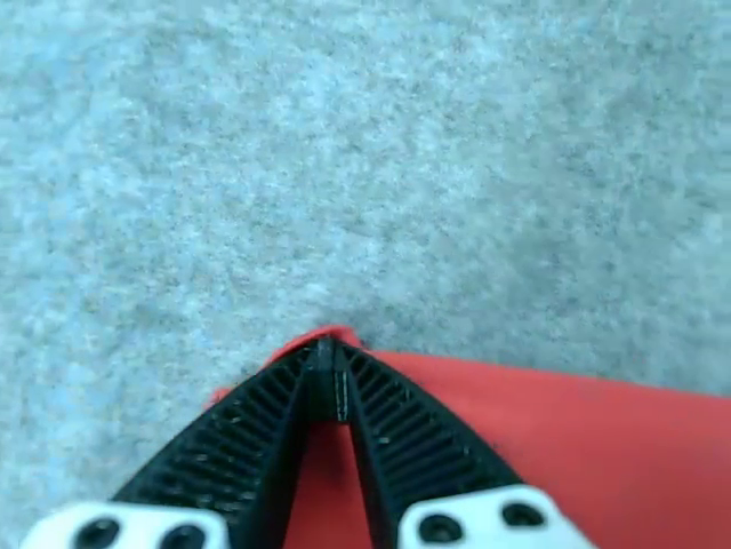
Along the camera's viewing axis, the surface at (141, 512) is 0.074 m out.
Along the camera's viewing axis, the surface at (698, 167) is 0.163 m out.
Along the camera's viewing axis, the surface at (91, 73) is 0.163 m out.
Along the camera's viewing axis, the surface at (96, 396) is 0.147 m out.
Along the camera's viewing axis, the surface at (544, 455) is 0.132 m out.
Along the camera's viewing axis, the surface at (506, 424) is 0.133 m out.
